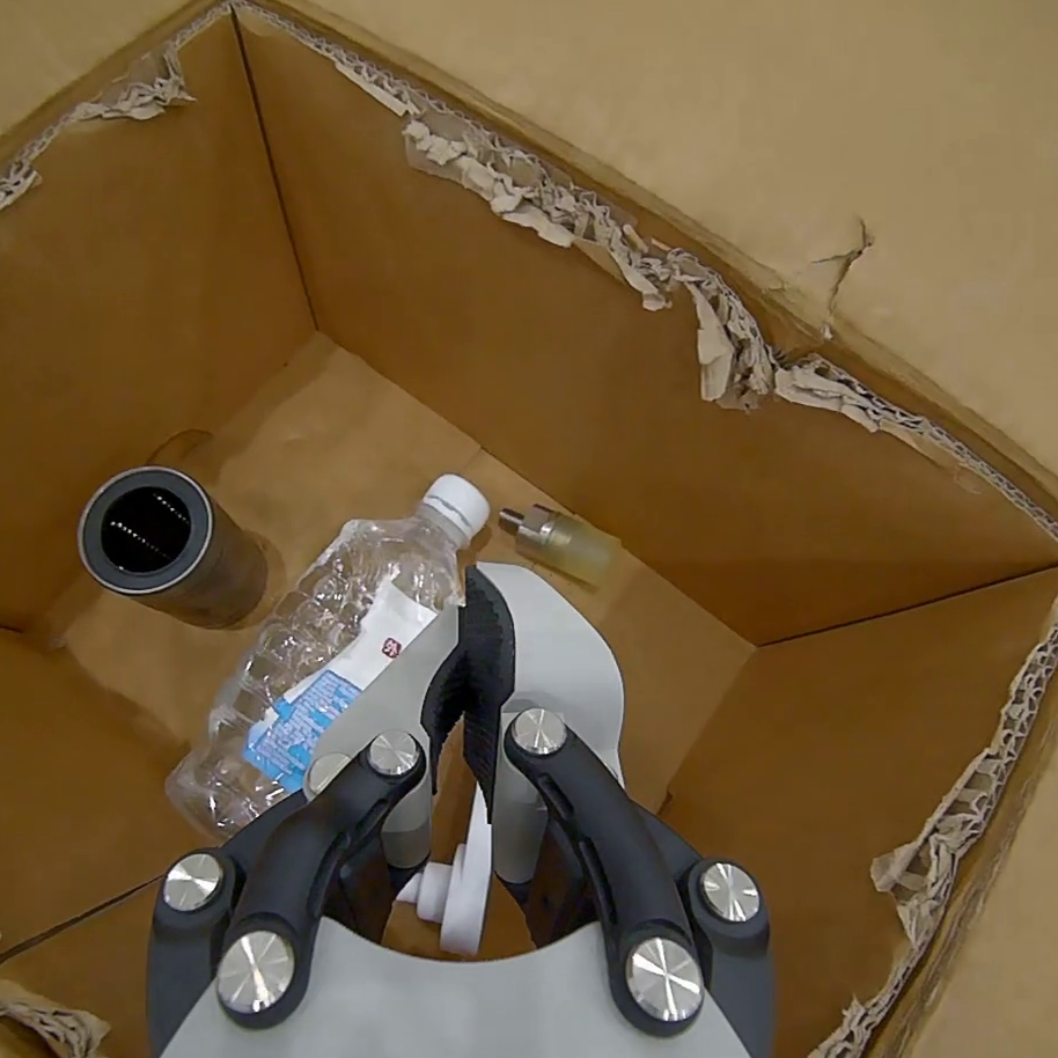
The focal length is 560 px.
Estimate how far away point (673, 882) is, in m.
0.069
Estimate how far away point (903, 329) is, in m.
0.127
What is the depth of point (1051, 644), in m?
0.123
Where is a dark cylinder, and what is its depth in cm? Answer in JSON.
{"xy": [158, 541], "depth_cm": 23.3}
